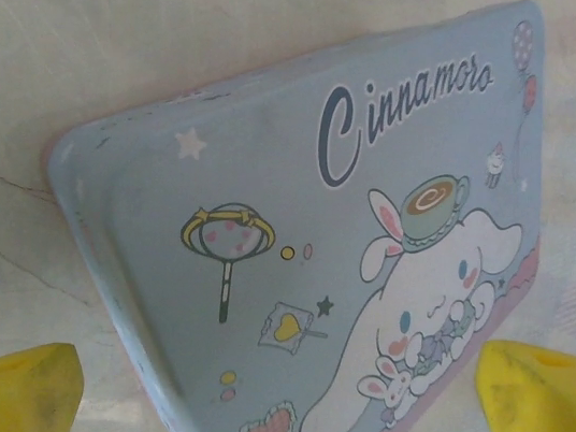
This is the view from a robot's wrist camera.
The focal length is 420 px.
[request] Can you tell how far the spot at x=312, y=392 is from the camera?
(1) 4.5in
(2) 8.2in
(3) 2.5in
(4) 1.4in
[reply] (1) 4.5in
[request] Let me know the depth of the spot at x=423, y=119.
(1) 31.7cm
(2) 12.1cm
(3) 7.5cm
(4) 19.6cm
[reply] (2) 12.1cm
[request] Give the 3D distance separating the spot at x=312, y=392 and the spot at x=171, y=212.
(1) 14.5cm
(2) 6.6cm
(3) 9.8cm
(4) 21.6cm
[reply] (2) 6.6cm
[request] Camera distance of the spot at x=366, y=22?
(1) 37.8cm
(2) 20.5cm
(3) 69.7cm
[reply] (2) 20.5cm
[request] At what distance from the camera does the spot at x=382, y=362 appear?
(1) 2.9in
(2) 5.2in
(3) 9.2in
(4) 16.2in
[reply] (2) 5.2in
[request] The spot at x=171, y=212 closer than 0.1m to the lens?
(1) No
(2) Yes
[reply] (2) Yes
